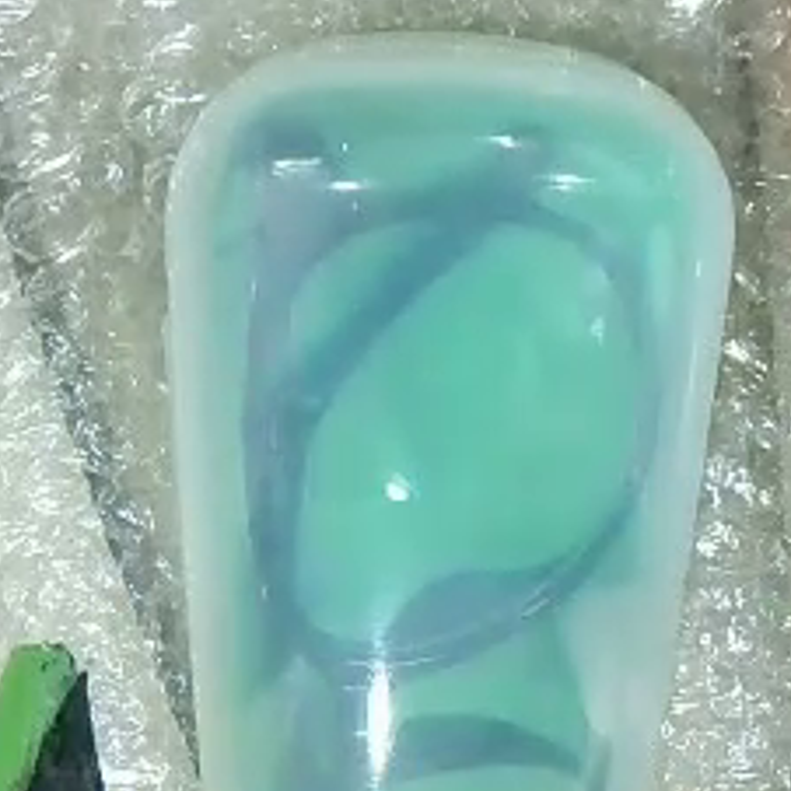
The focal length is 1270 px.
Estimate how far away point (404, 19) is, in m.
0.141
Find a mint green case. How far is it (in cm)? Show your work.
Position in the image: (449, 547)
Opposite edges: (183, 577), (684, 577)
Size in pixels = 684 - 183 = 501 px
Actual size ≈ 6.4 cm
Distance = focal length × actual size / size in pixels = 1270 × 6.4 / 501 = 16.2 cm
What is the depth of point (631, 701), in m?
0.164
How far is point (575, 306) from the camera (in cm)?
14.1
